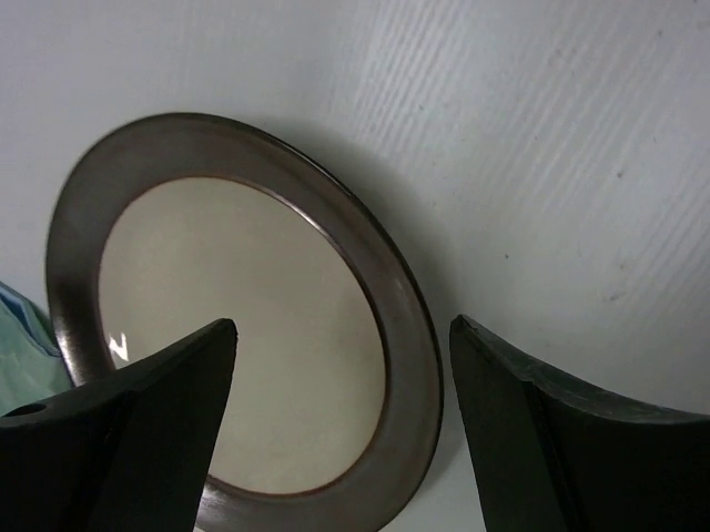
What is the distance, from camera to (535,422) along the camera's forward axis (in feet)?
0.256

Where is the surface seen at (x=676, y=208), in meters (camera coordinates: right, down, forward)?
(0.112, -0.021, 0.152)

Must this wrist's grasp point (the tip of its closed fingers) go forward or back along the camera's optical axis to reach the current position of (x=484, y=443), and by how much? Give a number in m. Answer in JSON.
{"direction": "back", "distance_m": 0.039}

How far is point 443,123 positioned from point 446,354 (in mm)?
96

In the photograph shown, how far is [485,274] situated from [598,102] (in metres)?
0.075

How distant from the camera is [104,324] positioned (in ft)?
0.826

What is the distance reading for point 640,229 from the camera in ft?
0.516

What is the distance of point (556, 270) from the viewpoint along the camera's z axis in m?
0.171

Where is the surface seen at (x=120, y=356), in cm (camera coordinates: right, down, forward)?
(-13.9, 5.1, 25.6)

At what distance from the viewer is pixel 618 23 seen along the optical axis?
0.147m

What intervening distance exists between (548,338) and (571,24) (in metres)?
0.117

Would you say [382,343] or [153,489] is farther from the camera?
[382,343]

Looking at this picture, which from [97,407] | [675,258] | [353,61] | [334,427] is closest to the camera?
[97,407]

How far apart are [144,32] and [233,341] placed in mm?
166

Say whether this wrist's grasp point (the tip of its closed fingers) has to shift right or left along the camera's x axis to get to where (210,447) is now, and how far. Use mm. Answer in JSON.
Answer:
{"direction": "left", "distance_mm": 36}

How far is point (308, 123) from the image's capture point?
0.192 metres

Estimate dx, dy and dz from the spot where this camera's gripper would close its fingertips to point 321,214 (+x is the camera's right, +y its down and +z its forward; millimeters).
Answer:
(-9, -41, 26)

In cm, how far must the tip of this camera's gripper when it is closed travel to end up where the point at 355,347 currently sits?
4.7

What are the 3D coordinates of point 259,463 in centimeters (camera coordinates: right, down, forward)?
(-5.4, 10.7, 24.0)

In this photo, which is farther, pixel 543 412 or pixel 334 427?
pixel 334 427

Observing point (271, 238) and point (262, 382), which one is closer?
point (271, 238)

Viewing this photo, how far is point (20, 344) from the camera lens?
284 mm

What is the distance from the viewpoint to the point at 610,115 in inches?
6.05

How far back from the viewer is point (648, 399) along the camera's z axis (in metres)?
0.169

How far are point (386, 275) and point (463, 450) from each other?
3.82 inches

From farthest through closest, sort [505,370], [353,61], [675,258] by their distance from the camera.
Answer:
[353,61]
[675,258]
[505,370]

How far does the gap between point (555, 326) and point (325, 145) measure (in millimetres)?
122
